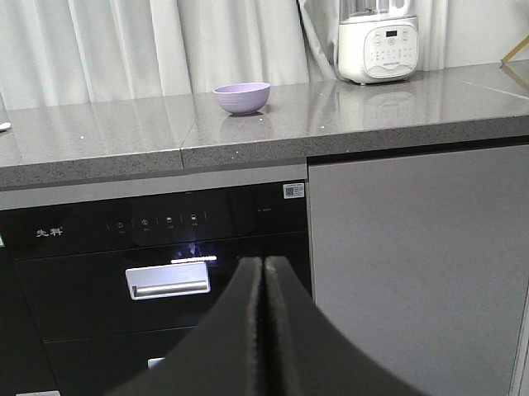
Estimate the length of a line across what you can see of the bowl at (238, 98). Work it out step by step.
Real size ≈ 11.3 cm
Opposite edges: (217, 101), (267, 96)
Apparent size = √((267 - 217)² + (101 - 96)²) = 50 px
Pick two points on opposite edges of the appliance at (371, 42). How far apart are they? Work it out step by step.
Real size ≈ 21.8 cm
Opposite edges: (339, 42), (418, 42)
Apparent size = 418 - 339 = 79 px
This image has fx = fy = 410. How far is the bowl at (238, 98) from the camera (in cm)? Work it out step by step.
Depth = focal length · real size / apparent size = 410 · 11.3 / 50 = 92.7 cm
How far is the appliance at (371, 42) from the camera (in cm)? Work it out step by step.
Depth = focal length · real size / apparent size = 410 · 21.8 / 79 = 113.1 cm
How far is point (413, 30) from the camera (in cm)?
108.6
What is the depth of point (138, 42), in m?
1.27
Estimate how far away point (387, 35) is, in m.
1.08
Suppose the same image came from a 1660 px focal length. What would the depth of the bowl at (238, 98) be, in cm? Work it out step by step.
Depth = focal length · real size / apparent size = 1660 · 11.3 / 50 = 375.2 cm
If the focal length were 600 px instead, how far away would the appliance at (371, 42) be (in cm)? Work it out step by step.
Depth = focal length · real size / apparent size = 600 · 21.8 / 79 = 165.6 cm
